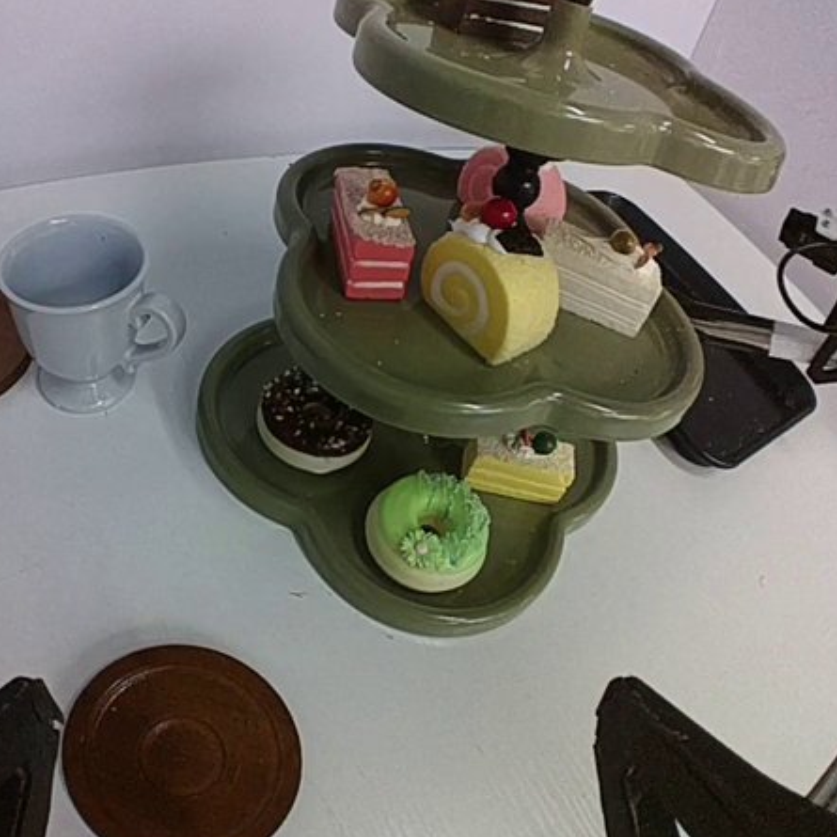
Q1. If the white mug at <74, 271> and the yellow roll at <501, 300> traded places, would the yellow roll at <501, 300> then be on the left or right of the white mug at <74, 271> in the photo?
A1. Left.

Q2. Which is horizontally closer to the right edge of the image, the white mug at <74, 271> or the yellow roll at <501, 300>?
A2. The yellow roll.

